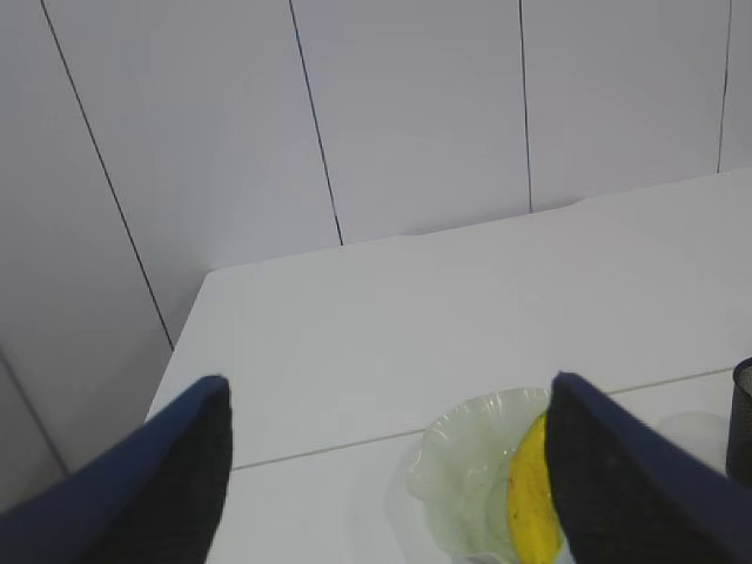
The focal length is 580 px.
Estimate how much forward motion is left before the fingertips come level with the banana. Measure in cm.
26.0
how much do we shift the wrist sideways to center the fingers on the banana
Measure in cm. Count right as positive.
+11.9
